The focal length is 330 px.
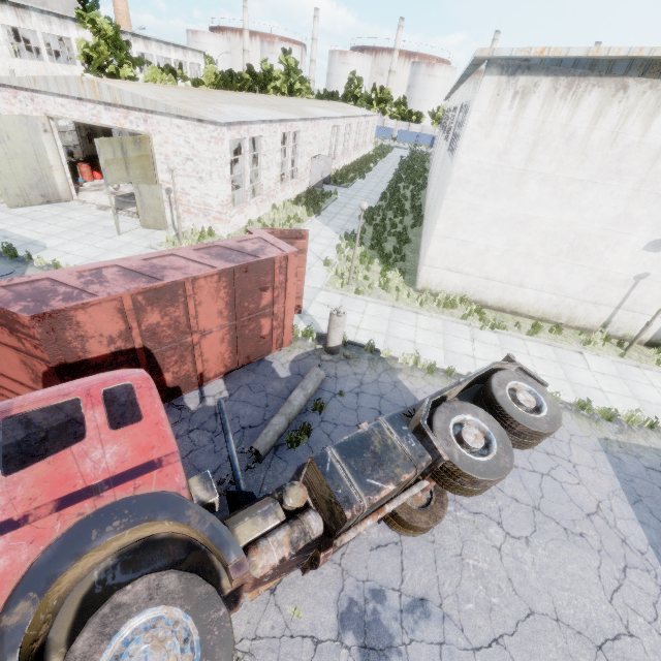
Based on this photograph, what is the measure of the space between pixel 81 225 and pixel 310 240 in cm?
1095

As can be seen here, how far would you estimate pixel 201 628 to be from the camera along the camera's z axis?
110 inches

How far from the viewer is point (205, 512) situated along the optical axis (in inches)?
130

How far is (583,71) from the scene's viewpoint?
9.52m

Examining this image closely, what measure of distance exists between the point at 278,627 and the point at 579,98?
14817mm

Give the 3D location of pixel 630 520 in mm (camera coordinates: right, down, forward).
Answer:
(6390, 4036, 7039)

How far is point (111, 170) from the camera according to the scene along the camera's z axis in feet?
45.4

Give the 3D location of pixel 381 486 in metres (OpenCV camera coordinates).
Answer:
(0.59, 1.79, 3.79)

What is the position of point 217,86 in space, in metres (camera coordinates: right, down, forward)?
(-13.32, -28.78, 38.94)

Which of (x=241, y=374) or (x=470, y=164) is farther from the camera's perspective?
(x=470, y=164)

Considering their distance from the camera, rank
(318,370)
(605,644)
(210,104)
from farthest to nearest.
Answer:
(210,104) → (318,370) → (605,644)

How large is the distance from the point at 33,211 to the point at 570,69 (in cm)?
2268

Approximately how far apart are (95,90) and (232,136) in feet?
19.5

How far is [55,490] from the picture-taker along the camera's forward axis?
318cm

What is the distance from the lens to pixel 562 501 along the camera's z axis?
23.6 feet

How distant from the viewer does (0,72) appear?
32.9 metres

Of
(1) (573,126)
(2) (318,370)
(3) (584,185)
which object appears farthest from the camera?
(3) (584,185)

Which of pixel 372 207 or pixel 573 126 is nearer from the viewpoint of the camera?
pixel 573 126

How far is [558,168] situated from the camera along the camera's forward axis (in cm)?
1086

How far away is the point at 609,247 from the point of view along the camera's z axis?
460 inches

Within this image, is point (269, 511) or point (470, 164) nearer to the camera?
point (269, 511)

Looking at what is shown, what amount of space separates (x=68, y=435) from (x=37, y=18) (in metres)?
52.9

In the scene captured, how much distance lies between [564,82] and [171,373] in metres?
13.6
